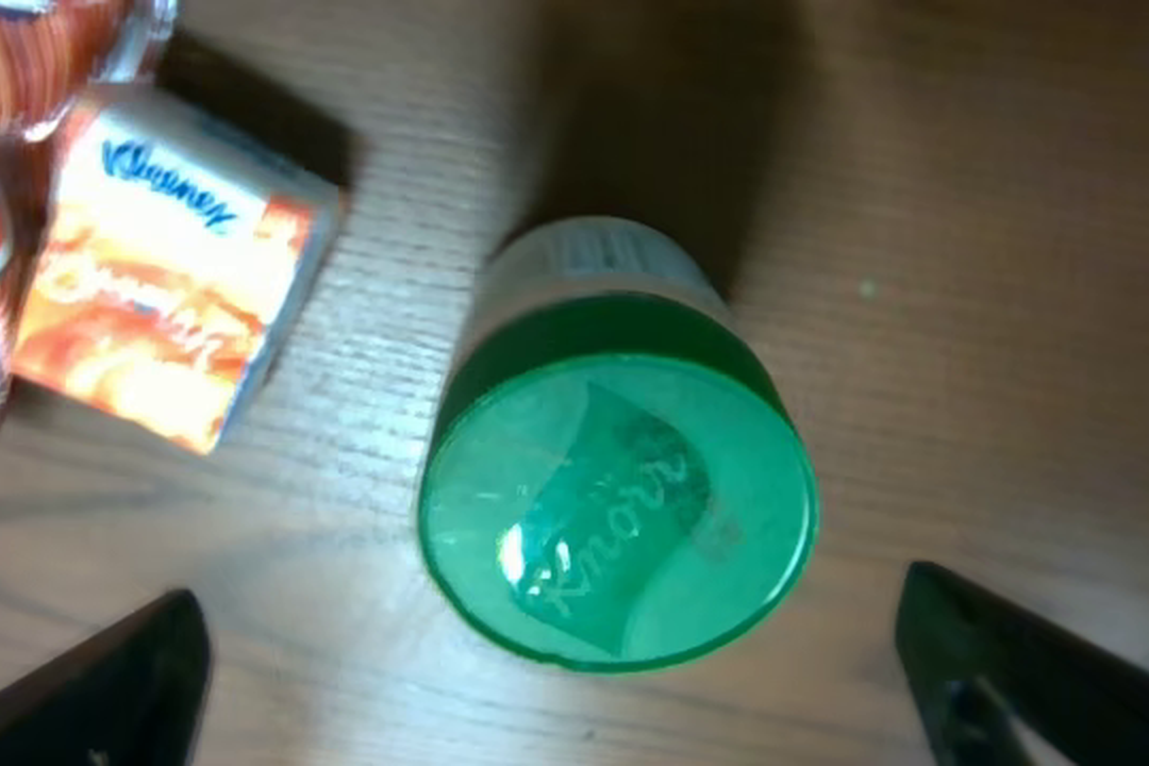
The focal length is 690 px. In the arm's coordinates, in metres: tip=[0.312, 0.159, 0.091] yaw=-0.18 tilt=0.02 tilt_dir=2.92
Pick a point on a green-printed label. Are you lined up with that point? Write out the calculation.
Green-printed label: at (615, 513)
Spot straight below the gripper: (536, 600)
Offset right in the picture: about 0.012 m
Offset up in the picture: about 0.014 m
Picture right, in the arm's axes = (cos(yaw), sin(yaw)) = (cos(-0.18), sin(-0.18)) = (0.984, -0.179)
Picture up, in the arm's axes = (-sin(yaw), cos(yaw)) = (0.179, 0.984)
Move = offset right * picture right + offset up * picture up = 0.012 * (0.984, -0.179) + 0.014 * (0.179, 0.984) = (0.014, 0.012) m
New position = tip + move = (0.312, 0.159) + (0.014, 0.012) = (0.326, 0.171) m
Length of the move = sqrt(0.014^2 + 0.012^2) = 0.018 m
Lined up (within 0.02 m)? 0.018 < 0.02, so yes
